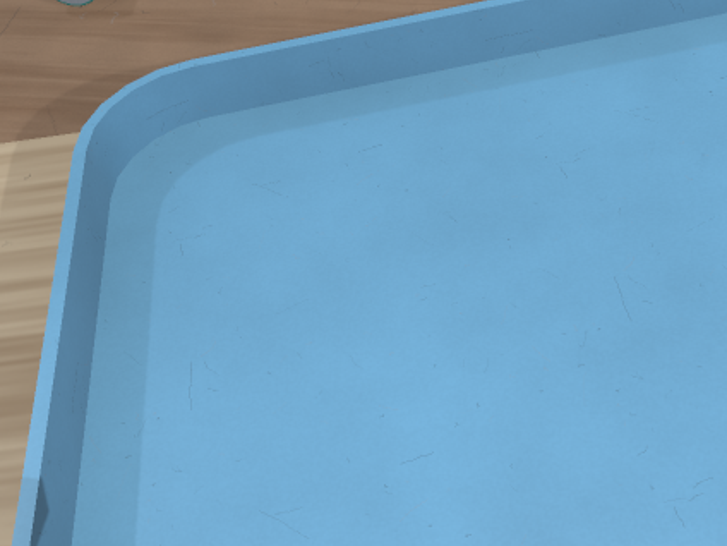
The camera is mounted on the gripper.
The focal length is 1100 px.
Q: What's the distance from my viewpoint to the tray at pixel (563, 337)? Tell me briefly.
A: 8.9 inches.
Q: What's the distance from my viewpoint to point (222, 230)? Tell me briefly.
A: 10.5 inches.
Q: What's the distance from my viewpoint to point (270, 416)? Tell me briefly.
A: 9.0 inches.
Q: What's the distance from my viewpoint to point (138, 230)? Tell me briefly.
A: 10.8 inches.
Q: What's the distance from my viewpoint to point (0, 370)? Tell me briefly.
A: 10.0 inches.
